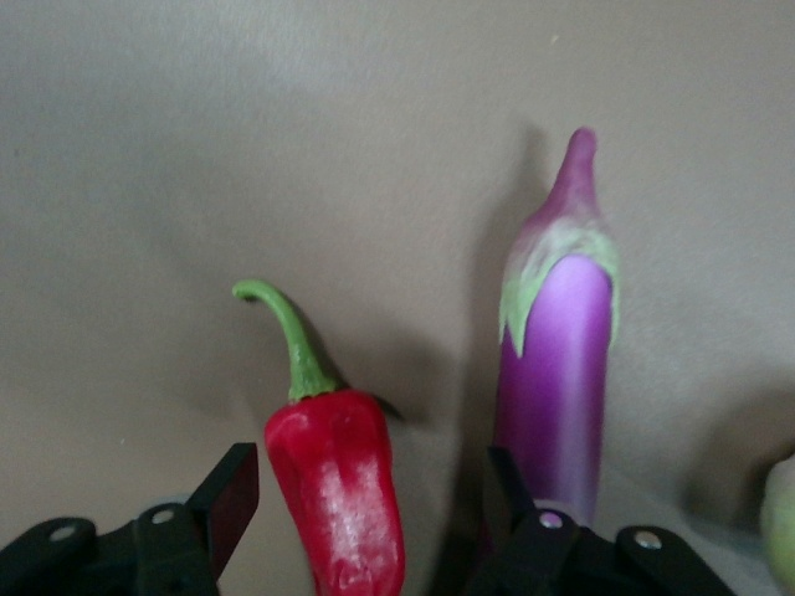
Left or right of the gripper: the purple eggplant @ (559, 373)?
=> Looks like right.
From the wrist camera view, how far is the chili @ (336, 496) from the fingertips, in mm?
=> approx 13 millimeters
